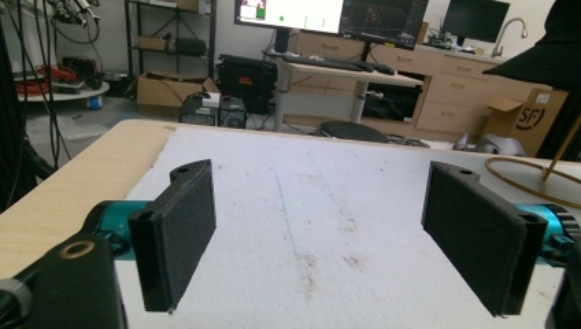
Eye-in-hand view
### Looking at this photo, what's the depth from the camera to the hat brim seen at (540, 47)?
37.4 cm

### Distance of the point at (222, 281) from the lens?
18.9 cm

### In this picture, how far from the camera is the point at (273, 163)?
36.4 cm

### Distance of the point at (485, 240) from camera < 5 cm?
no

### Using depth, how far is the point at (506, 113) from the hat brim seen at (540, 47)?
286.9 cm

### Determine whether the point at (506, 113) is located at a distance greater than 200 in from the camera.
no

